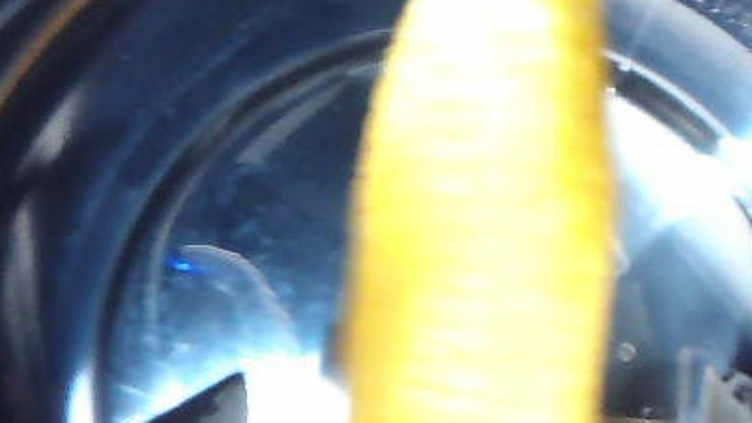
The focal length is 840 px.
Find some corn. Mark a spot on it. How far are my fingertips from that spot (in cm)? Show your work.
Where the fingertips would meet: pixel (491, 395), depth: about 13.4 cm
Corn: pixel (479, 330), depth: about 9.8 cm
Forward = object depth - fingertip depth = 9.8 - 13.4 = -3.6 cm
Right of the fingertips: about -0.1 cm
Down from the fingertips: about -1.5 cm
Straight-line distance = sqrt(forward^2 + right^2 + down^2) = sqrt((-3.6)^2 + (-0.1)^2 + (-1.5)^2) = 3.9 cm
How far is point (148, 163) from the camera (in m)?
0.157
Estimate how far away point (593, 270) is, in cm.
10.2
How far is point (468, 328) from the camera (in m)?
0.098
